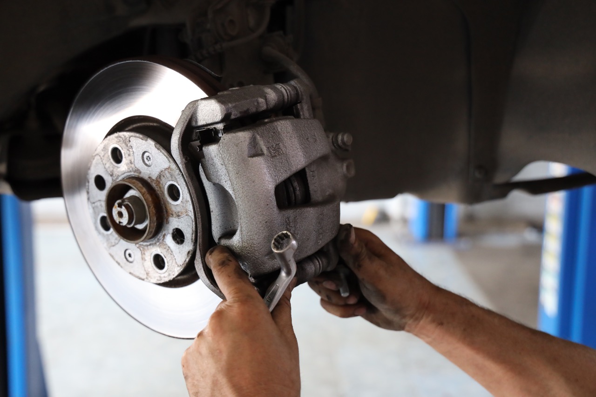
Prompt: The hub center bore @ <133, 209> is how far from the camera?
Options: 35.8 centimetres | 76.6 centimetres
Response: 76.6 centimetres

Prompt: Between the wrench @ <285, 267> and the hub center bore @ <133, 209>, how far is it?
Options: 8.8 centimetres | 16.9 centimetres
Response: 16.9 centimetres

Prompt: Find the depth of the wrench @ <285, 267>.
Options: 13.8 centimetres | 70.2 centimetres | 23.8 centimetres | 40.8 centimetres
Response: 70.2 centimetres

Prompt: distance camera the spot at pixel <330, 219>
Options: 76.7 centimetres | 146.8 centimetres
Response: 76.7 centimetres

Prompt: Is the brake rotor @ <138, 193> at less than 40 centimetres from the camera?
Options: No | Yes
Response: No

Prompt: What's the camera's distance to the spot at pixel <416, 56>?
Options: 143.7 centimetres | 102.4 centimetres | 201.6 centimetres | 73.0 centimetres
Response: 102.4 centimetres

